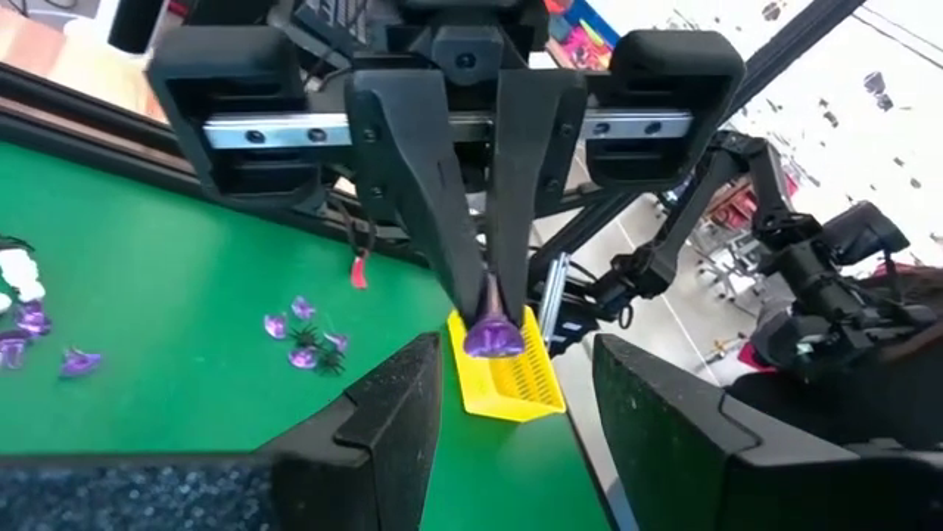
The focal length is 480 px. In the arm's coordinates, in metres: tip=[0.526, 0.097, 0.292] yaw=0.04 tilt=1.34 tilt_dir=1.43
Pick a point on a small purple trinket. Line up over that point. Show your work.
Small purple trinket: pixel (492, 339)
Where the gripper would land: below the image
Offset right in the image ≈ -0.004 m
Offset up in the image ≈ 0.006 m
Image right, in the arm's axes = (cos(yaw), sin(yaw)) = (cos(0.04), sin(0.04)) = (0.999, 0.040)
Image up, in the arm's axes = (-sin(yaw), cos(yaw)) = (-0.040, 0.999)
Move = offset right × image right + offset up × image up = -0.004 × (0.999, 0.040) + 0.006 × (-0.040, 0.999) = (-0.004, 0.006) m
Goal = tip + move = (0.526, 0.097) + (-0.004, 0.006) = (0.522, 0.103) m
Length of the move = √((-0.004)² + 0.006²) = 0.007 m
Lined up before the move (within 0.02 m)? 0.007 < 0.02, so yes
